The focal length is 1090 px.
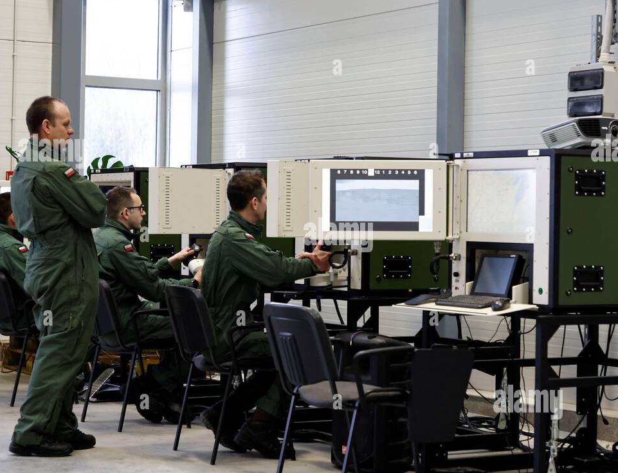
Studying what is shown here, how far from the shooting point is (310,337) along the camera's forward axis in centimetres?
409

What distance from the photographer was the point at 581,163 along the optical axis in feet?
14.7

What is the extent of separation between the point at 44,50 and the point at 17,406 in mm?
3654

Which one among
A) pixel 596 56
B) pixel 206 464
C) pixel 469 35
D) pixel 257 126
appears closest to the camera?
pixel 206 464

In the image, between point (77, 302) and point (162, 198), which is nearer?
point (77, 302)

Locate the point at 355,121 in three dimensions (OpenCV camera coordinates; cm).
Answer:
(35, -85, 814)

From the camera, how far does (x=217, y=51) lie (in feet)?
31.9

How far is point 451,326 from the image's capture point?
23.4 ft

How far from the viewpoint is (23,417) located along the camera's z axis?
5240 millimetres

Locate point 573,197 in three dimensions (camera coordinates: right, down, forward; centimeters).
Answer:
(108, -16, 445)

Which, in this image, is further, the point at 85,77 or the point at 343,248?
the point at 85,77

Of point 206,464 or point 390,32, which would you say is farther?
point 390,32

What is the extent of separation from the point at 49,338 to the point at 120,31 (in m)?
5.40

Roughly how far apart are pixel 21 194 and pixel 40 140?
28cm

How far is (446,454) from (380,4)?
4.05 m

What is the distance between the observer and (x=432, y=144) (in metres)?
7.41

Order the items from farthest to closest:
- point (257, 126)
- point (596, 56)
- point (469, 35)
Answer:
point (257, 126) → point (469, 35) → point (596, 56)

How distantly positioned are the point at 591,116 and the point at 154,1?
552 cm

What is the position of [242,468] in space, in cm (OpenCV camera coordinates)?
(-31, 107, 502)

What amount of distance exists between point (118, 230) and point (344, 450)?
2099 mm

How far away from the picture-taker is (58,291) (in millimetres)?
5118

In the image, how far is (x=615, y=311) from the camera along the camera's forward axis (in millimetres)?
4620

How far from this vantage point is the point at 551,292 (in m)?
4.43
